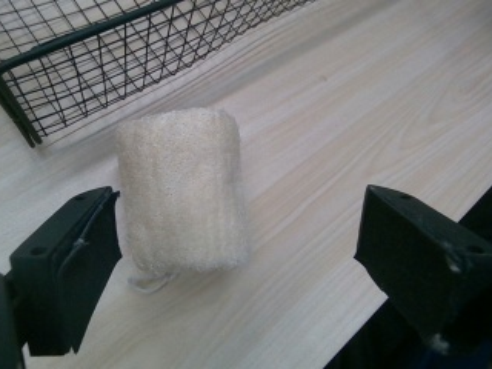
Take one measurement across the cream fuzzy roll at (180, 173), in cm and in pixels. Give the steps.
Real span ≈ 7.1 cm
Edge pixels: (175, 112), (189, 268)
Apparent span = √((189 − 175)² + (268 − 112)²) = 157 px
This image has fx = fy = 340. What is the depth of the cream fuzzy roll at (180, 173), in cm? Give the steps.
Depth = focal length × real span ÷ apparent span = 340 × 7.1 ÷ 157 = 15.4 cm
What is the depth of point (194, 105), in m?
0.231
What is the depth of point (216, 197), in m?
0.153
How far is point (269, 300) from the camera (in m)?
0.209
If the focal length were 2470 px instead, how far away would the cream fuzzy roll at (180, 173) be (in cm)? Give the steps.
Depth = focal length × real span ÷ apparent span = 2470 × 7.1 ÷ 157 = 111.7 cm
